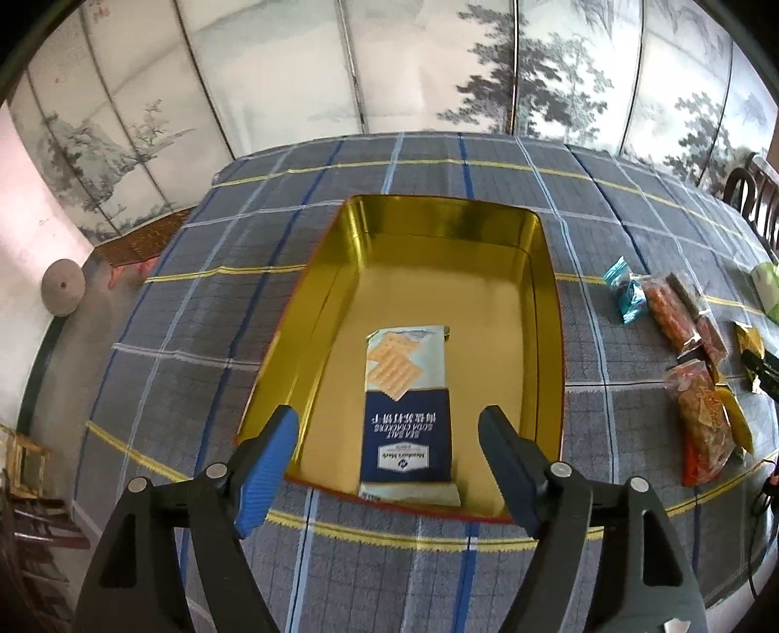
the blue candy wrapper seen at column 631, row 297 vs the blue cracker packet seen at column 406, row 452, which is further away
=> The blue candy wrapper
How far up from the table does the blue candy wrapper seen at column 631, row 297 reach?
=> 2.7 cm
